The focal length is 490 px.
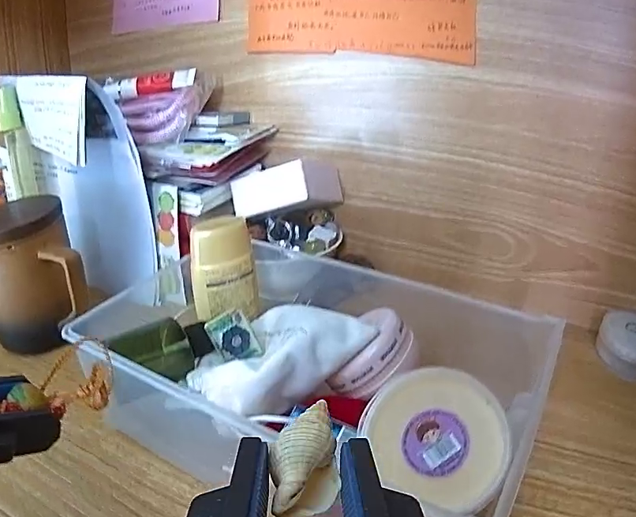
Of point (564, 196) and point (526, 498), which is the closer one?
point (526, 498)

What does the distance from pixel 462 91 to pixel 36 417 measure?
37.2 centimetres

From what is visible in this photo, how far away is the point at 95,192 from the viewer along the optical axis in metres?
0.42

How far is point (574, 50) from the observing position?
1.052 ft

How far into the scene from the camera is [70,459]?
0.855 feet

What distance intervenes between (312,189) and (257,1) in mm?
195

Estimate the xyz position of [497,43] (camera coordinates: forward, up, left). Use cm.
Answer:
(34.6, 17.6, -14.2)

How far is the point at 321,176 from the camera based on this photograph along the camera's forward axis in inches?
16.59

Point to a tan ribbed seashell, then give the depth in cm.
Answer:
(303,458), 11.5 cm

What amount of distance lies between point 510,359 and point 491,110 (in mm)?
204

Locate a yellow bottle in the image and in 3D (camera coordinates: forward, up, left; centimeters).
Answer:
(224,275), at (32.2, -1.1, 6.2)

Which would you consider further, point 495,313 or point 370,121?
point 370,121

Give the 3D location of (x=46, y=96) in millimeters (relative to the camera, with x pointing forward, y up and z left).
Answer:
(353, 146, 226)

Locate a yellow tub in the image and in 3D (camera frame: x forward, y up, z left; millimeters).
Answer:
(437, 439), at (192, -75, -51)

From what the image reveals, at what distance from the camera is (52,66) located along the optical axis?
19.80 inches

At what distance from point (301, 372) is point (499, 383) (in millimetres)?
135

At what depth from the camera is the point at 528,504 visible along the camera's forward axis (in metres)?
0.23

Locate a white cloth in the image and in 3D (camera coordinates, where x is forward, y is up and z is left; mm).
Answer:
[299, 346], at (268, -49, 10)

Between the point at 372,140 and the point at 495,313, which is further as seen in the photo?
the point at 372,140

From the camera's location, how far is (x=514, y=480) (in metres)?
0.16

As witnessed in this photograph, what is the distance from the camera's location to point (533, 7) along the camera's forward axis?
320 mm
